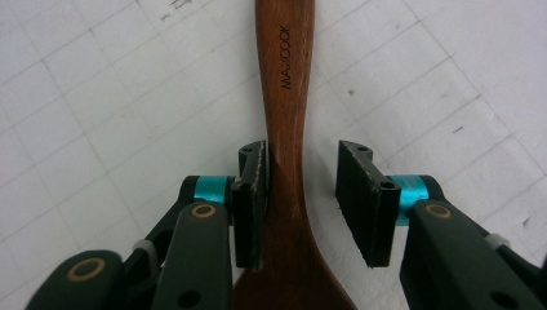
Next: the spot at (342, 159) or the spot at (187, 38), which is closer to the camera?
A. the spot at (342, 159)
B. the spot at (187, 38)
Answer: A
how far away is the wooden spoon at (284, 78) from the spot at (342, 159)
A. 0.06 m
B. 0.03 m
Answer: B
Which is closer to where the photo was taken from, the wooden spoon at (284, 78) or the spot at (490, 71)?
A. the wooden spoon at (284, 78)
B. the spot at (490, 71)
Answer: A
